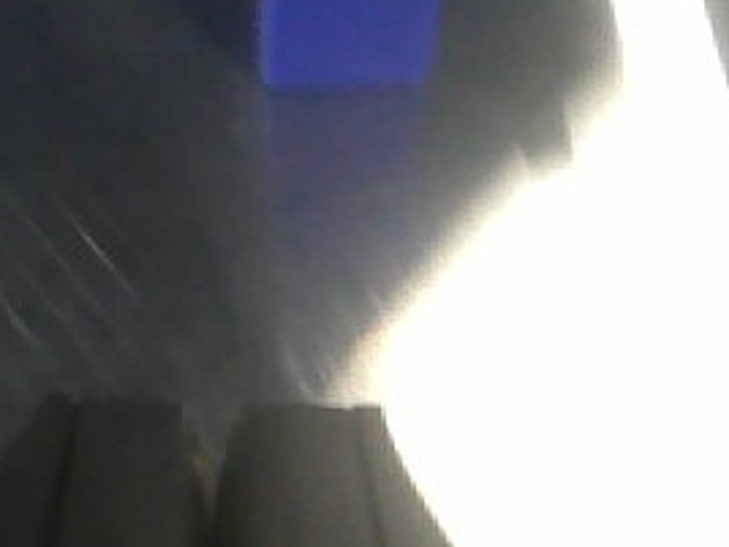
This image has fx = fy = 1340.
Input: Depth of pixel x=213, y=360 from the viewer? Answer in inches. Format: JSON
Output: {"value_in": 12.2}
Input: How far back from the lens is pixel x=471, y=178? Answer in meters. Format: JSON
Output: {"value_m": 0.353}
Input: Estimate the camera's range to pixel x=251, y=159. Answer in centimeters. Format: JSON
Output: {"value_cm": 35.0}
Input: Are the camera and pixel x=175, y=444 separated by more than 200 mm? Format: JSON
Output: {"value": false}
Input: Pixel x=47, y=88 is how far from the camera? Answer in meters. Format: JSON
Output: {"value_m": 0.363}
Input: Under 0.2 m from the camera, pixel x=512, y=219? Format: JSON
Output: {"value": false}
